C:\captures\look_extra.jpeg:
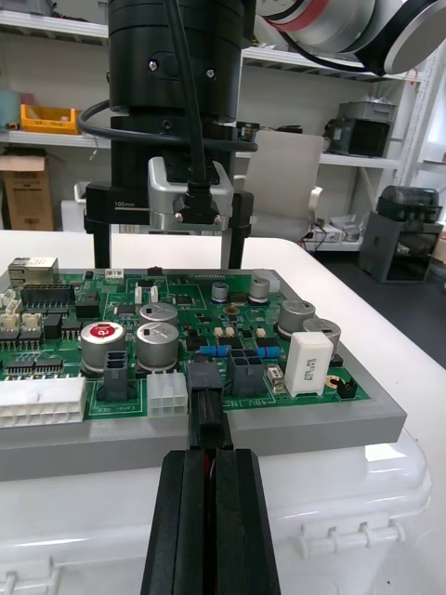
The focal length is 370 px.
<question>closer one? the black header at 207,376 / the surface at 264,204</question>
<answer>The black header at 207,376</answer>
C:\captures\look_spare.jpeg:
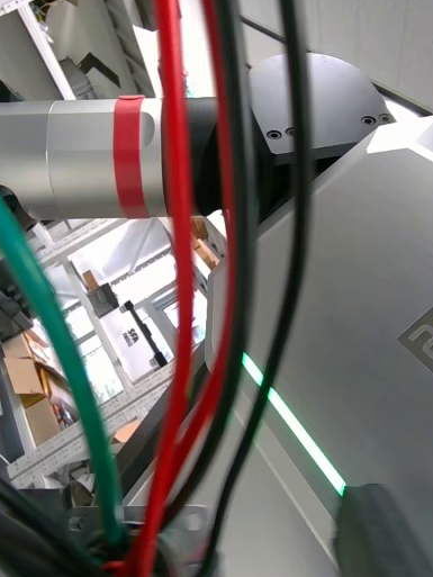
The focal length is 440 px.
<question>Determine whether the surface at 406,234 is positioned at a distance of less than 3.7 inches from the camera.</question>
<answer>No</answer>
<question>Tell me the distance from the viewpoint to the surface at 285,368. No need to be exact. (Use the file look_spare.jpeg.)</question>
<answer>7 inches</answer>
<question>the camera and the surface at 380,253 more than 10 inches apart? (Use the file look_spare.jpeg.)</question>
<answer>No</answer>
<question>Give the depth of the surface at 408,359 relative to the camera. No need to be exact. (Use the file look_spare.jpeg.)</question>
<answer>6 inches</answer>
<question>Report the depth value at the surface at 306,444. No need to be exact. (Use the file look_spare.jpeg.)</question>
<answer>6 inches</answer>
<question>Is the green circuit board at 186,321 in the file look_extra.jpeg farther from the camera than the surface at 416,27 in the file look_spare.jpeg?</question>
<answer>No</answer>
